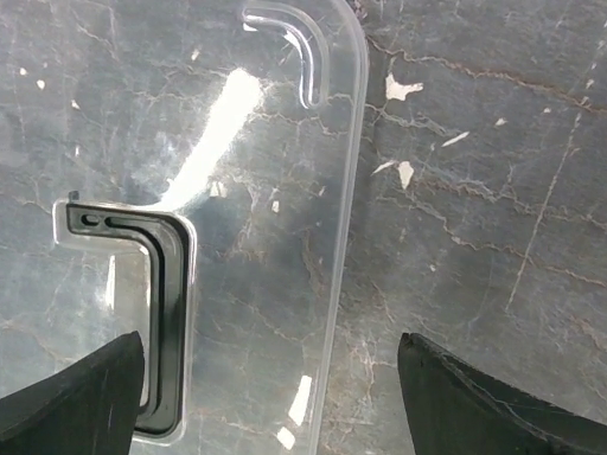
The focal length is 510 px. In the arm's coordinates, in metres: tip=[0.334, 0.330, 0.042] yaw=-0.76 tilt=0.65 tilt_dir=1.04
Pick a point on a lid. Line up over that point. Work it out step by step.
Lid: pixel (171, 107)
Where the gripper would land: (285, 311)
Offset right in the picture ≈ -0.037 m
Offset up in the picture ≈ 0.068 m
Picture right, in the arm's axes = (cos(yaw), sin(yaw)) = (cos(-0.76), sin(-0.76)) = (0.725, -0.689)
Picture up, in the arm's axes = (-sin(yaw), cos(yaw)) = (0.689, 0.725)
Move = offset right * picture right + offset up * picture up = -0.037 * (0.725, -0.689) + 0.068 * (0.689, 0.725) = (0.020, 0.075) m
New position = tip + move = (0.334, 0.330) + (0.020, 0.075) = (0.354, 0.405) m
Distance to move = sqrt(0.020^2 + 0.075^2) = 0.078 m
Lined up to begin with (within 0.02 m)? 0.078 >= 0.02, so no
